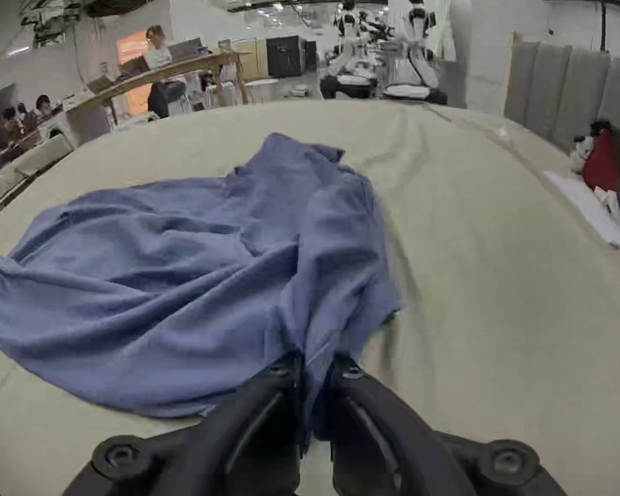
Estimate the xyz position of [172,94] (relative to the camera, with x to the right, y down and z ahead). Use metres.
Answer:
(-1.481, -1.617, 2.179)

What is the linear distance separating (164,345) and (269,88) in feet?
8.06

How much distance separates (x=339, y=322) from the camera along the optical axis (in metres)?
0.13

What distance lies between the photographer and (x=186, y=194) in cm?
32.2

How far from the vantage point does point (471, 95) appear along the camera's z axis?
2.15m

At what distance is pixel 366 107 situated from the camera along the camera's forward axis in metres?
0.72

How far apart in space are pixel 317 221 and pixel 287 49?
8.15 m

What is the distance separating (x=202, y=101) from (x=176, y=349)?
316.6 centimetres

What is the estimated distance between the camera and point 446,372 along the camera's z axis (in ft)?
0.47

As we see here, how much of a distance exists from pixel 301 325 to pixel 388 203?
0.21 meters

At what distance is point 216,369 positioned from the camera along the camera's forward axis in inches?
5.11

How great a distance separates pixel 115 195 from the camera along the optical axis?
326 mm

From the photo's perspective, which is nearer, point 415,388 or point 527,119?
point 415,388

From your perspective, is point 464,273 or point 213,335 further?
point 464,273

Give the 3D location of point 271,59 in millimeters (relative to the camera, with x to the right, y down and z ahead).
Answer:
(-1176, -5481, 6172)

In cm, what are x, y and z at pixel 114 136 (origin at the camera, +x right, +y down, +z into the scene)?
(-88.9, -49.3, 87.2)

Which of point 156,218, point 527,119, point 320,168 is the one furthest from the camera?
point 527,119

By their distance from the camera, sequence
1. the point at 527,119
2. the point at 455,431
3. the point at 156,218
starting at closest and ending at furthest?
the point at 455,431
the point at 156,218
the point at 527,119

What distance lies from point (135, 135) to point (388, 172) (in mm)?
921

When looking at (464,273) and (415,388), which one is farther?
(464,273)

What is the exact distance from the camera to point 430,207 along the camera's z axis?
28.0 centimetres

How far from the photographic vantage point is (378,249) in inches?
7.37

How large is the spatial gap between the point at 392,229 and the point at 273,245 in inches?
4.98
